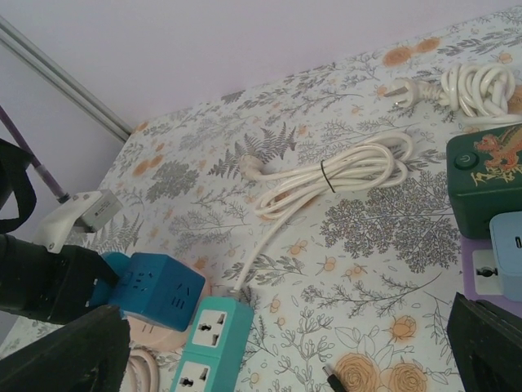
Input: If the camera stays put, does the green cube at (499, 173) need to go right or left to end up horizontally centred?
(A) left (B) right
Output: (A) left
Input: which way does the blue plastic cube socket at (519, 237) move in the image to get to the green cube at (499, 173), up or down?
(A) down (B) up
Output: (B) up
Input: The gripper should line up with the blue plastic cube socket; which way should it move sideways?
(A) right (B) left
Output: (A) right
